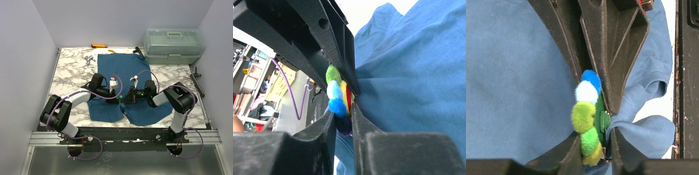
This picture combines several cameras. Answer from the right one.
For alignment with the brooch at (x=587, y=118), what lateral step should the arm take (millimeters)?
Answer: Something like 5 mm to the left.
